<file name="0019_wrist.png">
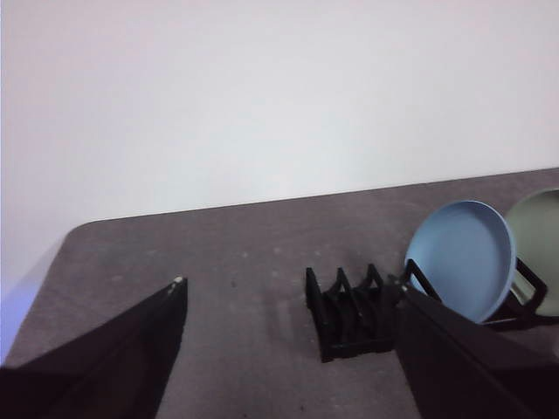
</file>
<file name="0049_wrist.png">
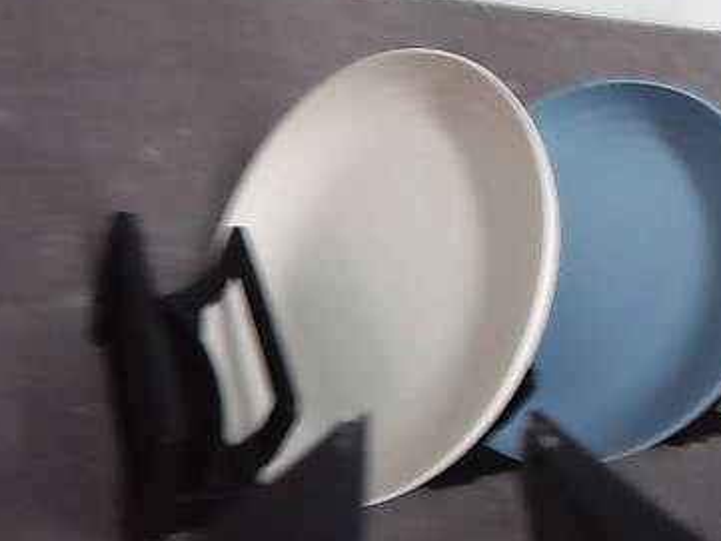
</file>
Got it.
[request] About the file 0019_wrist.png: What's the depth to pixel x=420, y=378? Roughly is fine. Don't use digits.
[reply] Eleven centimetres.
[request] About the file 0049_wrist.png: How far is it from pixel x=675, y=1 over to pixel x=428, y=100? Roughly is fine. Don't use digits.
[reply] Sixty centimetres.
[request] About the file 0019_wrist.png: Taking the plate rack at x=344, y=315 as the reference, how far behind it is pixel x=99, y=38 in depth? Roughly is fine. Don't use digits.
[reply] Ten centimetres.
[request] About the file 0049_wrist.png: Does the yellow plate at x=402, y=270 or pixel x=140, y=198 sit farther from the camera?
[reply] Pixel x=140, y=198.
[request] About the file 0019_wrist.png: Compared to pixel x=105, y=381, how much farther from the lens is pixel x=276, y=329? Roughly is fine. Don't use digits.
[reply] Fifty-four centimetres.
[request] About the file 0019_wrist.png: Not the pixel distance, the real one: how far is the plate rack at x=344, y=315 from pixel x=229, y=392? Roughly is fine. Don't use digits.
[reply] Twenty centimetres.
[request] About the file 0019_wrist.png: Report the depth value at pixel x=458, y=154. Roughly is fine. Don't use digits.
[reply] Ninety-eight centimetres.
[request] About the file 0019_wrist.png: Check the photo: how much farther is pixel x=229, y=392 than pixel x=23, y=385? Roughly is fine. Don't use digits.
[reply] Forty-eight centimetres.
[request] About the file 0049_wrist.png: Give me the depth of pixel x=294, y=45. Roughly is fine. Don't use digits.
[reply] Seventy centimetres.
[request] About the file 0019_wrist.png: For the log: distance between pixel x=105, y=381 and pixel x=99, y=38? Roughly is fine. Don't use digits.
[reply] Seventy-eight centimetres.
